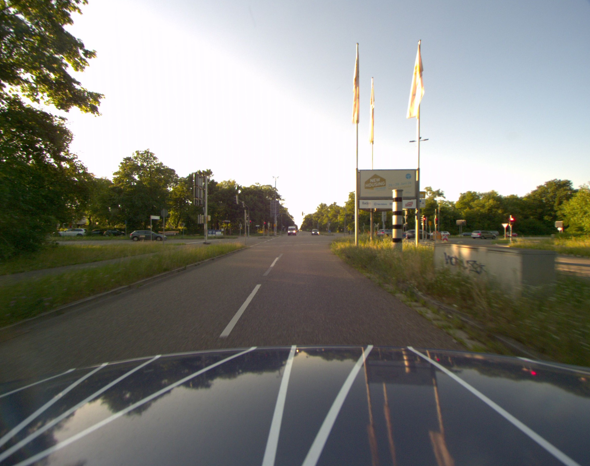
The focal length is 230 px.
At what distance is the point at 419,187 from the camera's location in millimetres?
11892

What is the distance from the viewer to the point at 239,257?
13.8 meters

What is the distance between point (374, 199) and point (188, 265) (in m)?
9.65

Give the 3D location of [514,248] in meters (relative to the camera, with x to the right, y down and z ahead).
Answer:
(21.90, 1.57, 22.46)

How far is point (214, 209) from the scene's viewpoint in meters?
57.9

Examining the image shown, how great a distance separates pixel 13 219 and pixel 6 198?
138 centimetres

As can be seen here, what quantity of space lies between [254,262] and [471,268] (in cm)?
886

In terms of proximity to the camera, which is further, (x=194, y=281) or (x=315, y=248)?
(x=315, y=248)

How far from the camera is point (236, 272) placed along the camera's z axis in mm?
8949

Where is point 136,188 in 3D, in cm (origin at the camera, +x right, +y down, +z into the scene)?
(-2904, -827, 4143)

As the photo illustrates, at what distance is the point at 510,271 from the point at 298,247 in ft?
52.6

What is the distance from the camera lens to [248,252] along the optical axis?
1608 centimetres

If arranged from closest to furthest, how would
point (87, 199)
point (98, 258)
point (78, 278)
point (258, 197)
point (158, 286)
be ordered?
point (78, 278) < point (158, 286) < point (98, 258) < point (87, 199) < point (258, 197)

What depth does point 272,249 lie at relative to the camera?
1813 cm

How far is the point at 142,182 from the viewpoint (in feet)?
149

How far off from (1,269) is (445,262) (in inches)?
571

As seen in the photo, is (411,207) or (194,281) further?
(411,207)

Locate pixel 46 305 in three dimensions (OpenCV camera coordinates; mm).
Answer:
(-4713, 1369, 4287)

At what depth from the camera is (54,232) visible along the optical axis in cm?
1195

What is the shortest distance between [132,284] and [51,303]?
2.07 meters

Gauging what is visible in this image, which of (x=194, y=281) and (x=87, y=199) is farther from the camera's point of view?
(x=87, y=199)

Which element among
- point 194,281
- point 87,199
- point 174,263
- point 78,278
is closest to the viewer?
point 78,278

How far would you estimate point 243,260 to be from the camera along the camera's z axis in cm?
1218
